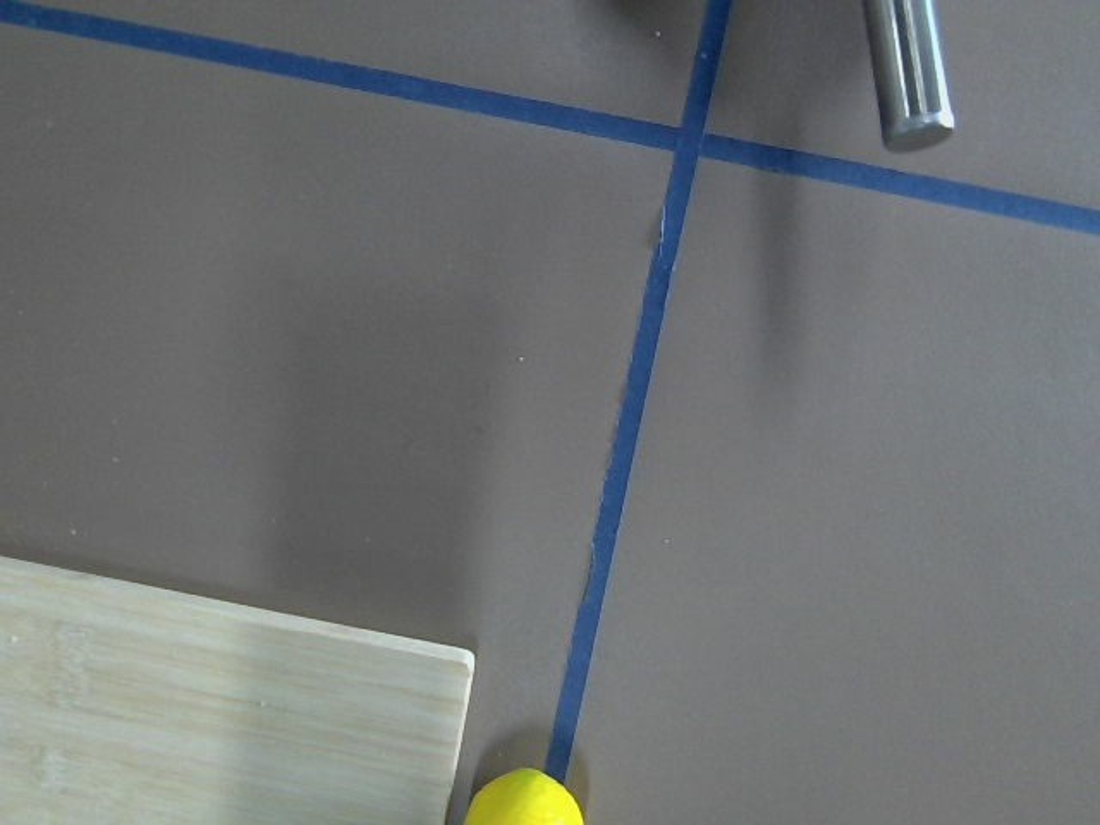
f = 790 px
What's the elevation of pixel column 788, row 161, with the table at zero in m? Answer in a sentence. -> Pixel column 788, row 161 is 0.000 metres above the table.
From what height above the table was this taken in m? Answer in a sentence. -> The camera is 0.344 metres above the table.
